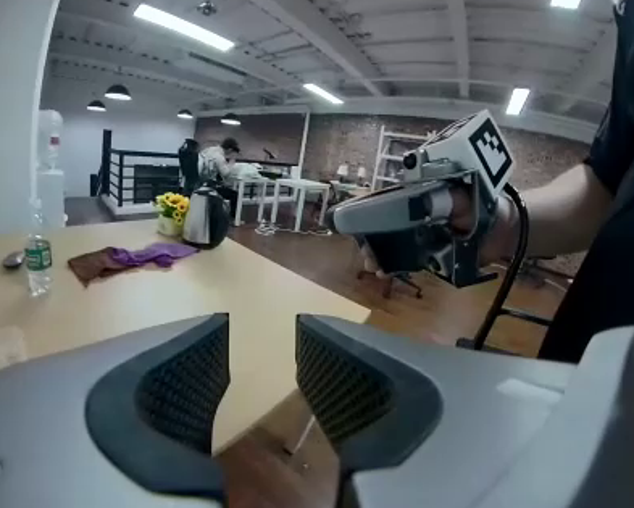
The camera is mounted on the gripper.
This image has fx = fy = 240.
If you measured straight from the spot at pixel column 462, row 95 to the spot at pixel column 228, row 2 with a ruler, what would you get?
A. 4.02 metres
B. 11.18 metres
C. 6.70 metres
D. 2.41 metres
A.

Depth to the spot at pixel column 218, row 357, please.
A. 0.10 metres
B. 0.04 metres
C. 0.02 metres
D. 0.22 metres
A.

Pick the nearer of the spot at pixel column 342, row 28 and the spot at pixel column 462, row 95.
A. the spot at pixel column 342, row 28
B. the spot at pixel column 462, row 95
A.

